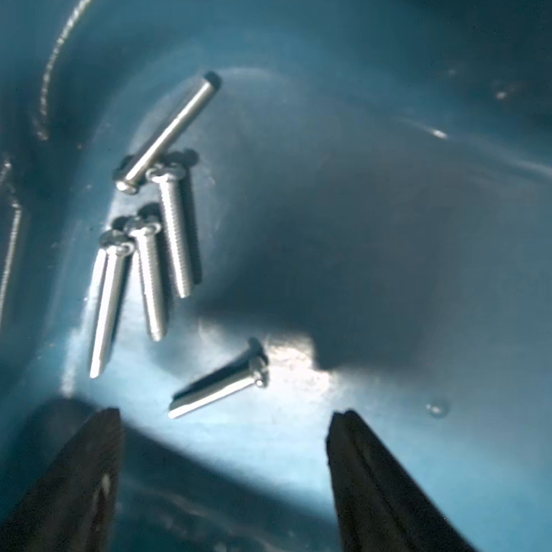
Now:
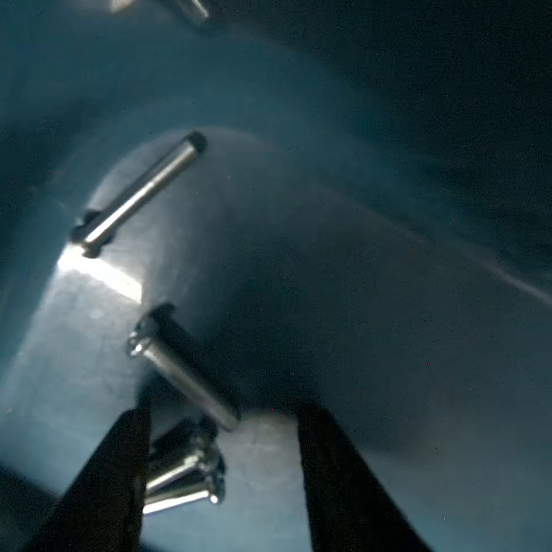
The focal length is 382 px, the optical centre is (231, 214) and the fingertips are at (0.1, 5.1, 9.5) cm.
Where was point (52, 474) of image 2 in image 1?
[123, 401]
